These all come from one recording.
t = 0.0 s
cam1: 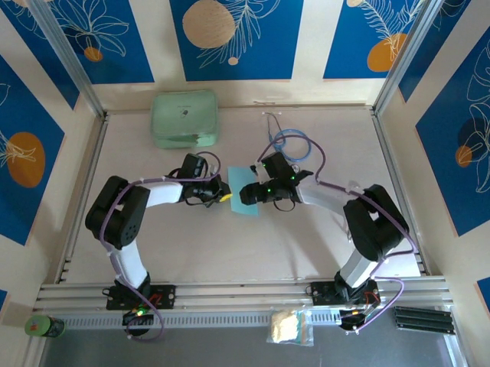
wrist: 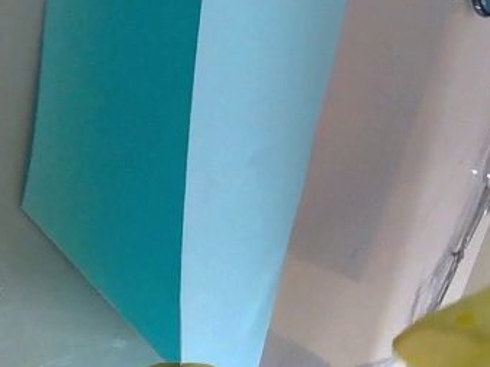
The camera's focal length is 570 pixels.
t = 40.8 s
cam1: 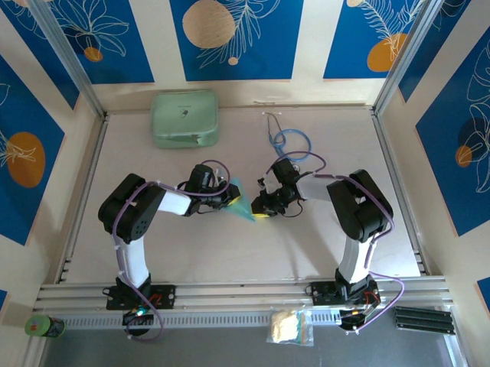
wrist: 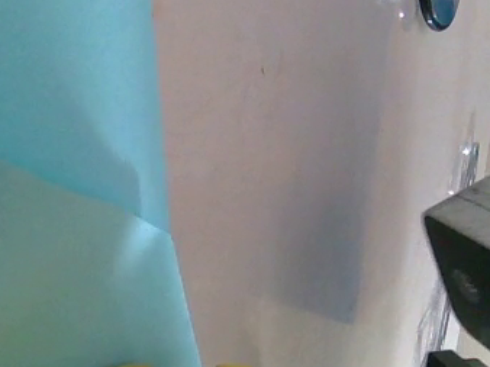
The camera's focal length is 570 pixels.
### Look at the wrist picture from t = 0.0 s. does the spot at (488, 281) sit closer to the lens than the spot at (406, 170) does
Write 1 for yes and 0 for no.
0

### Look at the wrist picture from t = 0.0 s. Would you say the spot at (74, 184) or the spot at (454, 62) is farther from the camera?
It's the spot at (454, 62).

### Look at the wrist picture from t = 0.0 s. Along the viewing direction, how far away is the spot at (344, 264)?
Estimated at 10.1 inches.

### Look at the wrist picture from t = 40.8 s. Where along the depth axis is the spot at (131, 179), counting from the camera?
Somewhere near 3.6 inches.

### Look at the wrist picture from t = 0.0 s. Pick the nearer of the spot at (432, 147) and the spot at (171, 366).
The spot at (171, 366) is nearer the lens.

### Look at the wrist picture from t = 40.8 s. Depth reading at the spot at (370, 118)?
That's 8.4 inches.

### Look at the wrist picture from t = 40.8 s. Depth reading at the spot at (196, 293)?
Depth: 4.7 inches.

